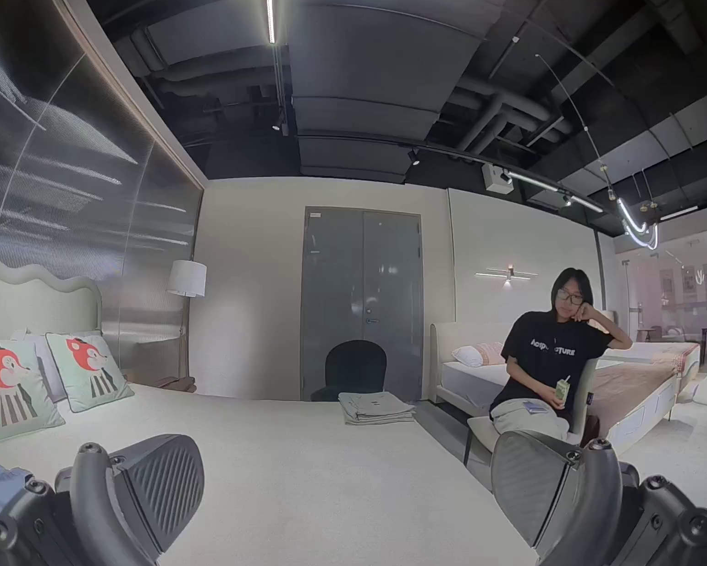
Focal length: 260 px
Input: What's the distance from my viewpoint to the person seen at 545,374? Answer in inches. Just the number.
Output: 37.1
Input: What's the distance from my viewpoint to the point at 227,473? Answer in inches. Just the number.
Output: 20.3
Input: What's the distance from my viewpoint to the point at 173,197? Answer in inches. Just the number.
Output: 90.6
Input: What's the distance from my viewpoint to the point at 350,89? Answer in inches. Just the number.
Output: 71.2
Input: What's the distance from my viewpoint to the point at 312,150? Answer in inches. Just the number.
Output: 106.4
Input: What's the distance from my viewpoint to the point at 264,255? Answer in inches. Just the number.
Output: 116.4
